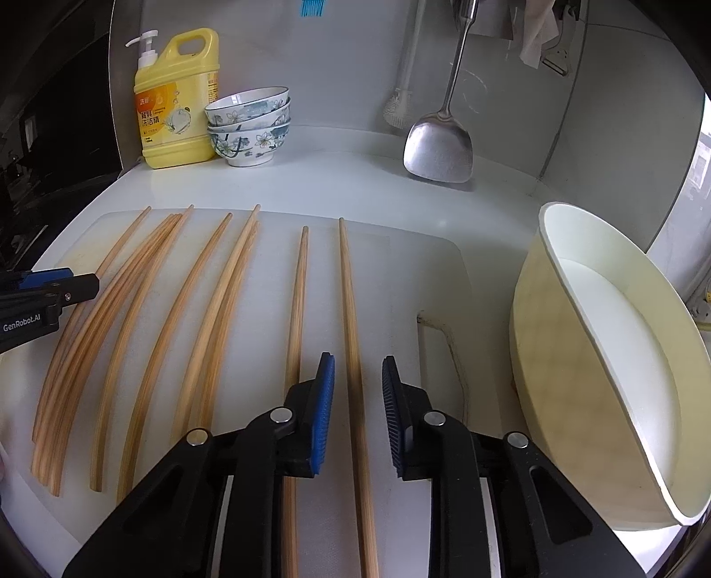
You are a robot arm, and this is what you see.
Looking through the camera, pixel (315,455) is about 6.8 cm away.
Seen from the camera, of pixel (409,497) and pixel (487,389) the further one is pixel (487,389).
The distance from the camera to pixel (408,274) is 18.5 cm.
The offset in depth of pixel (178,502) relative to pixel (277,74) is -24.6 cm.
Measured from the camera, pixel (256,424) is 7.0 cm away.
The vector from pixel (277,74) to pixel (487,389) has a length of 45.7 cm.
